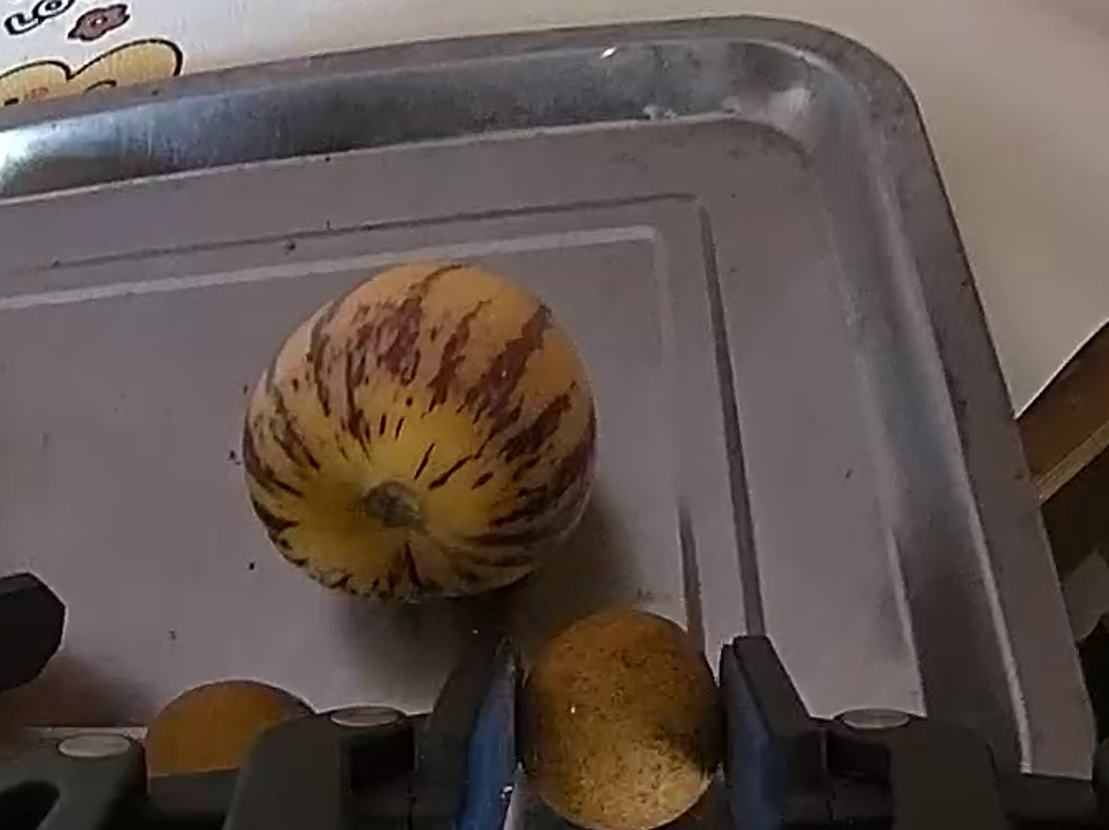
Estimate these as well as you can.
If the robot picked up the yellow fruit at 425,421, it would carry it to the golden fruit at 619,691 by moving it to the right in the frame.
The vertical direction in the picture that takes the golden fruit at 619,691 to the yellow fruit at 425,421 is up.
